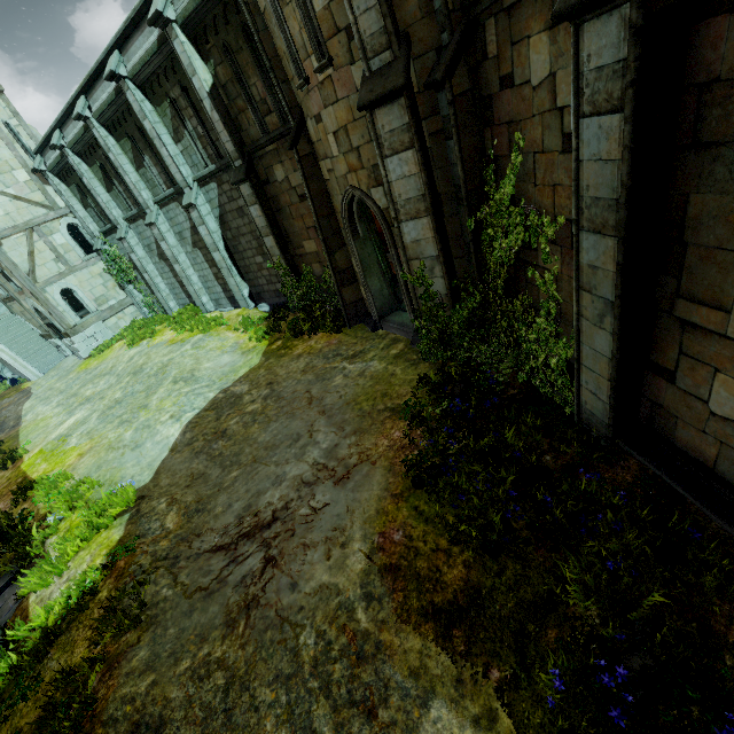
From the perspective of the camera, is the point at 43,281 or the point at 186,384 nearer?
the point at 186,384

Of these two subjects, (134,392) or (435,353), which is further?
(134,392)

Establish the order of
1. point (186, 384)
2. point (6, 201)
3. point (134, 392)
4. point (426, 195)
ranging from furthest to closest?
point (6, 201), point (134, 392), point (186, 384), point (426, 195)

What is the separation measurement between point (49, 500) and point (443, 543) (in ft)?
33.2

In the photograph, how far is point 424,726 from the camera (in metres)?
3.68

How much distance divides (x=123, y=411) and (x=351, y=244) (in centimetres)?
941

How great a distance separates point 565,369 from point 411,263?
367cm

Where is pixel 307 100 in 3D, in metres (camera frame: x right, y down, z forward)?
(-1.34, -6.06, 8.34)

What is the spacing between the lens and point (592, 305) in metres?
4.60

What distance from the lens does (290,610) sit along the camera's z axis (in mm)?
5148

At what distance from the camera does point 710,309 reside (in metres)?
3.70

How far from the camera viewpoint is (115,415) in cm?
1227

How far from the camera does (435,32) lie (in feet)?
19.6

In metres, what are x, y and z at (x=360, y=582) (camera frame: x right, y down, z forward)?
(-0.09, 2.99, 5.10)

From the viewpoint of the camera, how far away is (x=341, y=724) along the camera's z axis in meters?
3.95

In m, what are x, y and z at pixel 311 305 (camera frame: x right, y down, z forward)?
(-2.22, -2.45, 14.67)

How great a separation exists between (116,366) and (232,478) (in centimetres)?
1426

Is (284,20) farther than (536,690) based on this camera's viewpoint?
Yes

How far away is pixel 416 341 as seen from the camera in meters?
9.60

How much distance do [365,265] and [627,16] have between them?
7.69m

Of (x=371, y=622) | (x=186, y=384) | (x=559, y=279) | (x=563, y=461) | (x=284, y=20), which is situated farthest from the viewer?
(x=186, y=384)

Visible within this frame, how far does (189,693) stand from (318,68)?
10.4 m

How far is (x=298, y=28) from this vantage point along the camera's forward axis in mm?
7156
